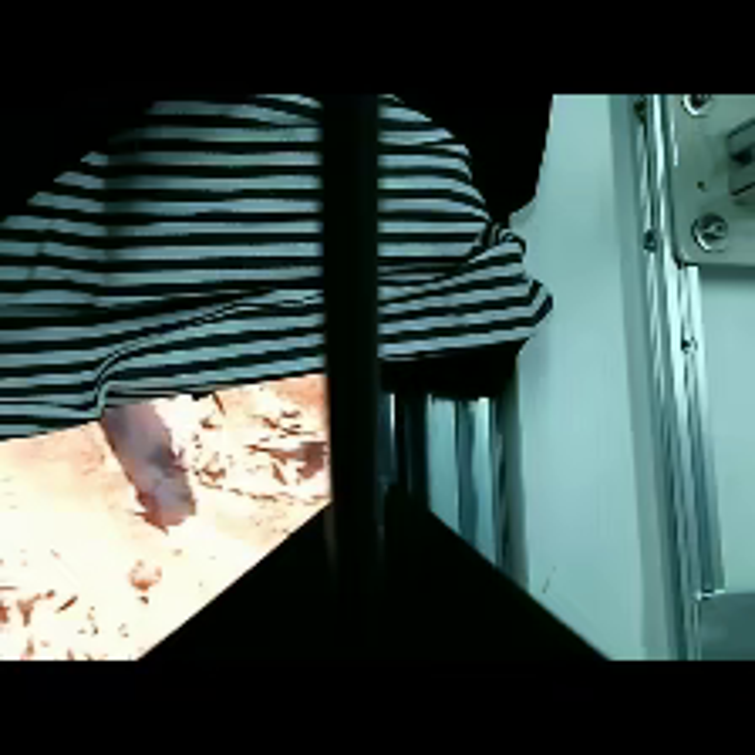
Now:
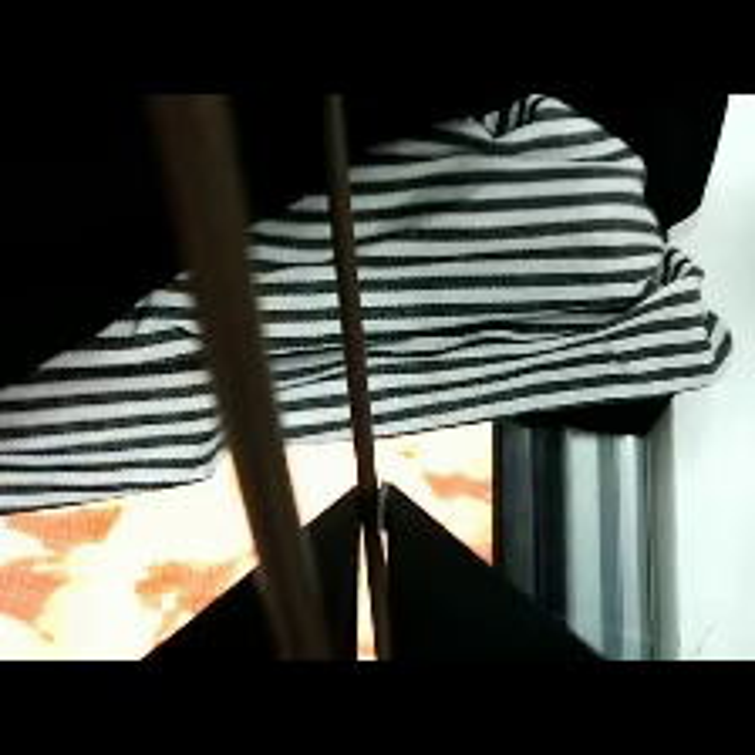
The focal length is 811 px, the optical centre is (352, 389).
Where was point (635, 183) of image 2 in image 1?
[461, 164]
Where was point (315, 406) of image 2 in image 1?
[182, 347]
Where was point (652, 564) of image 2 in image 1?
[504, 513]
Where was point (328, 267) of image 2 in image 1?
[198, 226]
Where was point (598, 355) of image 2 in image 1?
[436, 308]
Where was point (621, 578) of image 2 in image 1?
[477, 525]
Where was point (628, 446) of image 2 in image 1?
[481, 408]
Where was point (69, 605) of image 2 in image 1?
out of view
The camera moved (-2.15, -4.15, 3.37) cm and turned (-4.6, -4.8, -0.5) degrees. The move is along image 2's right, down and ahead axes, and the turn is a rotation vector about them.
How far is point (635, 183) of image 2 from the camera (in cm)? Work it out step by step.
In image 1: (461, 164)
Lens distortion: small
Without the rotation = (461, 164) rotated by (4.6, 4.8, 0.5) degrees = (537, 89)
Shift in x = 537 - 635 = -98 px
Pixels from centre = 537 - 352 = 185 px
Depth = (focal length * move right - pixels from centre * move ahead) / shift = (811 * (-2.15) - 185 * 3.37) / (-98) = (-1743.65 - 623.45) / (-98) = -2367.1 / (-98) = 24.2 cm
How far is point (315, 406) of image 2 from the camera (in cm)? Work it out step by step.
In image 1: (182, 347)
Lens distortion: small
Without the rotation = (182, 347) rotated by (4.6, 4.8, 0.5) degrees = (252, 281)
Shift in y = 281 - 406 = -125 px
Pixels from centre = 281 - 389 = -108 px
Depth = (focal length * move down - pixels from centre * move ahead) / shift = (811 * (-4.15) - (-108) * 3.37) / (-125) = (-3365.65 - (-363.96)) / (-125) = -3001.69 / (-125) = 24.0 cm
